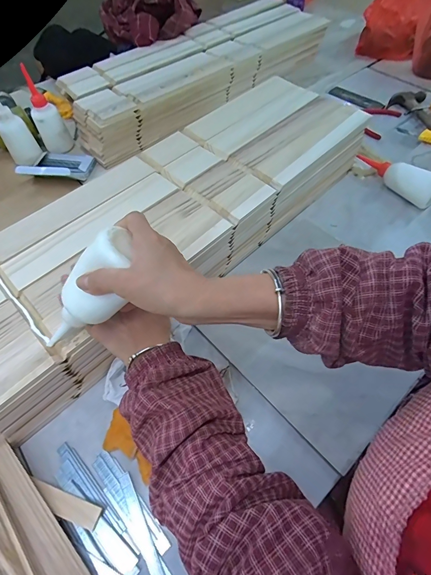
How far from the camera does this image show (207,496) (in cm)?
23.4

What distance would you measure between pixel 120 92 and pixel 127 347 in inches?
24.84

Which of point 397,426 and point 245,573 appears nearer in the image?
point 245,573

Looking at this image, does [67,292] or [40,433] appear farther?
[40,433]

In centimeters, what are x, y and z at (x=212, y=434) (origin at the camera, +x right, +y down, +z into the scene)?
(-0.3, 13.0, 27.5)

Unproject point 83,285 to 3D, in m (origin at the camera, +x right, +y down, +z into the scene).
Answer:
(-0.118, -0.002, 0.277)

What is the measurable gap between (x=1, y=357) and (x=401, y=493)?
389 mm

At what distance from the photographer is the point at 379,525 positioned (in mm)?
201

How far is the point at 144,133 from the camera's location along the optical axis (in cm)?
70.4

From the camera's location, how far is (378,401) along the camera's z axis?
41.5cm

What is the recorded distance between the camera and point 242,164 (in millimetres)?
521

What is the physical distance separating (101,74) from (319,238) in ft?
2.149

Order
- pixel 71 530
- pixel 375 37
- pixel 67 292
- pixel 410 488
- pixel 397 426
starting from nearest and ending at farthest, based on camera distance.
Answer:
1. pixel 410 488
2. pixel 397 426
3. pixel 67 292
4. pixel 71 530
5. pixel 375 37

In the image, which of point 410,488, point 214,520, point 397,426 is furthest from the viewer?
point 397,426

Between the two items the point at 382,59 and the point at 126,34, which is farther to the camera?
the point at 382,59

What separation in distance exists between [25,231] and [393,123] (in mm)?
815

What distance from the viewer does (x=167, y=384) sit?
30.0 cm

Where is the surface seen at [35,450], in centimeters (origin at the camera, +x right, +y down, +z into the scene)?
(-23.1, 20.9, 39.8)

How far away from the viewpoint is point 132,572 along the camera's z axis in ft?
1.080

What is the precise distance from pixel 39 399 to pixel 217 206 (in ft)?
1.129

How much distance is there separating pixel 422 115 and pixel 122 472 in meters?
0.968

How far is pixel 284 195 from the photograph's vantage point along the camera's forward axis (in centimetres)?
51.0

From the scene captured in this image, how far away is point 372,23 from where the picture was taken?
35.13 inches
